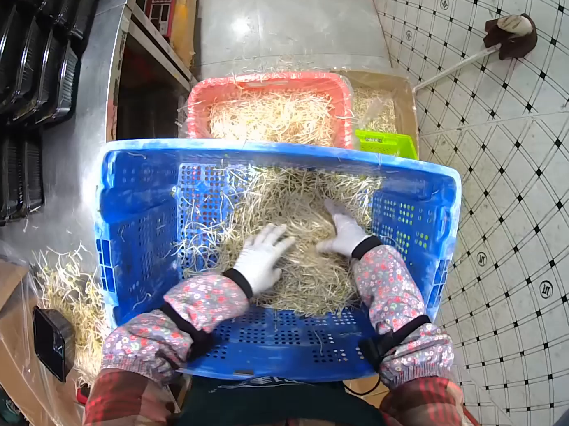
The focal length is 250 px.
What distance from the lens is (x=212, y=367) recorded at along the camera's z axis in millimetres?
378

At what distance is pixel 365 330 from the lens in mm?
525

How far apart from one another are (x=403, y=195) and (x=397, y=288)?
0.23 meters

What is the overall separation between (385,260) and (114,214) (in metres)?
0.45

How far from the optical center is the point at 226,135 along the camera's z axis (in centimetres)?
70.1

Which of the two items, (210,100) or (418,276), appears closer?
(418,276)

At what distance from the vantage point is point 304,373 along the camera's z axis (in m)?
0.39

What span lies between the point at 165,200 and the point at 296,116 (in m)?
0.42

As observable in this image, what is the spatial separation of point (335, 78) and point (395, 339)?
0.61 m

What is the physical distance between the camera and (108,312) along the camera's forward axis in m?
0.34

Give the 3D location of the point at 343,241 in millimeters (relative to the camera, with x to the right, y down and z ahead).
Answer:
(111, 54, 464)

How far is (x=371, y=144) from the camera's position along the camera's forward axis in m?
1.07

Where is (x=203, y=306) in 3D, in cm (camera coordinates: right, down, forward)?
(-11.4, 13.4, 33.1)

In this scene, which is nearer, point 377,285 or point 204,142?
point 204,142

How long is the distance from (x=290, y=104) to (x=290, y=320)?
22.65 inches

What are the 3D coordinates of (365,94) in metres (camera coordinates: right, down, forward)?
(0.419, -0.605, 1.148)

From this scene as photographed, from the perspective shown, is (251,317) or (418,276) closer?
(418,276)

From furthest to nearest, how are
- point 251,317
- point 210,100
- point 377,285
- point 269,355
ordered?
1. point 210,100
2. point 251,317
3. point 269,355
4. point 377,285

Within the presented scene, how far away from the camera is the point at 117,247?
0.35 metres

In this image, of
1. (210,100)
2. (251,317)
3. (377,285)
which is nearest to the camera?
(377,285)

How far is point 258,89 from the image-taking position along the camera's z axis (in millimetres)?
642

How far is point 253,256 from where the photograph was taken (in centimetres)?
44.6

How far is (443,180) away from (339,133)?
1.084 ft
